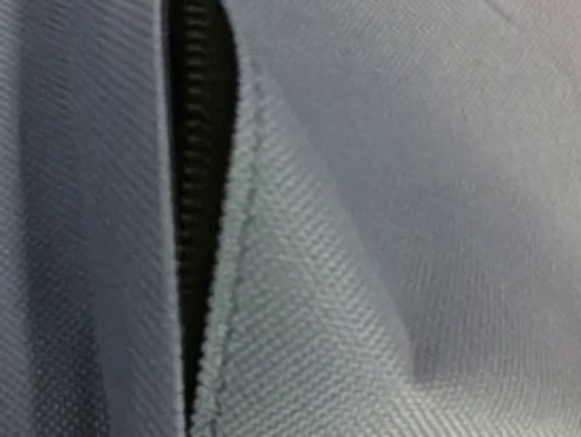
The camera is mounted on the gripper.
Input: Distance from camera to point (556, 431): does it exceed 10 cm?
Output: yes
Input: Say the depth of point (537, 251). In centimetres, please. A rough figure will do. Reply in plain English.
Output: Point (537, 251) appears at a camera distance of 16 cm.
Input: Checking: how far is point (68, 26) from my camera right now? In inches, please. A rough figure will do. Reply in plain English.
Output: The distance from the camera to point (68, 26) is 5 in.
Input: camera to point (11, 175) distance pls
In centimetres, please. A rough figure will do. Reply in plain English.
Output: Point (11, 175) appears at a camera distance of 13 cm.
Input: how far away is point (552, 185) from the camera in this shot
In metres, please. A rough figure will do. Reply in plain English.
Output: The range from the camera to point (552, 185) is 0.16 m.
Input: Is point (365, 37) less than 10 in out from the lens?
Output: yes
